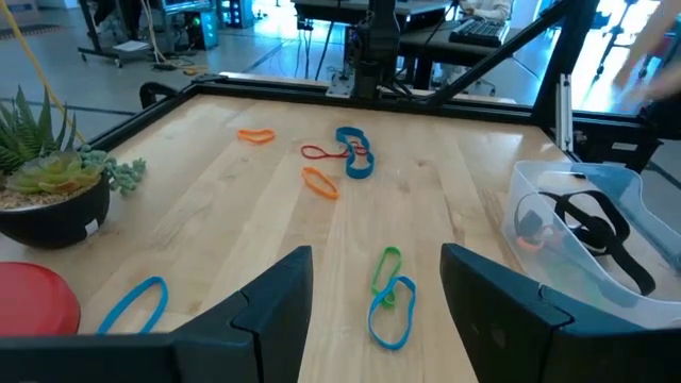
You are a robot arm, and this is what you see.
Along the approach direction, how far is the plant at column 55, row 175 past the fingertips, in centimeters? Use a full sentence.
Counting only the direction the gripper points, the plant at column 55, row 175 is ahead of the jaw tips by 19.2 centimeters.
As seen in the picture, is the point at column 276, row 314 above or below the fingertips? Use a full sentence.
In the picture, the point at column 276, row 314 is below the fingertips.
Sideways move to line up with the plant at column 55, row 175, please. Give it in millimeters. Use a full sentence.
The TCP must translate sideways to align with the plant at column 55, row 175, by 266 millimeters left.
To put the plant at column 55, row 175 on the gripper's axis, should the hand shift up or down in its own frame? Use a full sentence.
For pointing at the plant at column 55, row 175, the required vertical shift in the gripper frame is down.
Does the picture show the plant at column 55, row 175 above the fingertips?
Yes.
